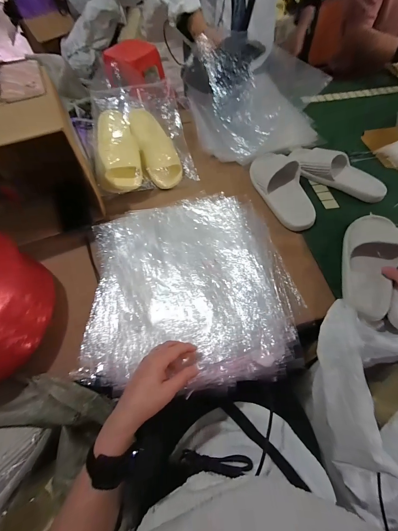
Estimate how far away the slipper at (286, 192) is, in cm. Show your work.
Opposite edges: (269, 154), (295, 231)
Actual span across the view ≈ 21.6 cm
Span in pixels = sqrt((295 - 269)^2 + (231 - 154)^2) = 81 px
Focal length ≈ 230 px
Depth = focal length * actual span / span in pixels = 230 * 21.6 / 81 = 61.3 cm
